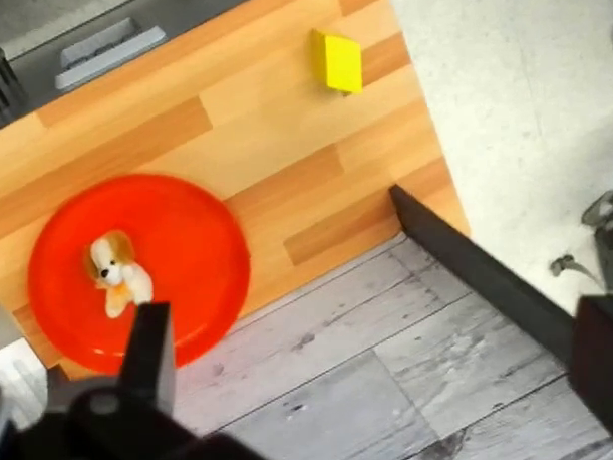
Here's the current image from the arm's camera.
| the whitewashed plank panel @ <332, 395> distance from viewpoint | 20.4 inches |
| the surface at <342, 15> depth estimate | 22.9 inches |
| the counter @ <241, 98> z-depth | 22.9 inches |
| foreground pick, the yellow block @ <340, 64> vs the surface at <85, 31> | The yellow block @ <340, 64> |
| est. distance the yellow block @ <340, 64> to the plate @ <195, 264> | 7.8 inches |
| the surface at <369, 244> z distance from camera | 25.7 inches |
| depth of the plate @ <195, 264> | 23.7 inches |
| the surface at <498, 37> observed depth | 48.0 inches |
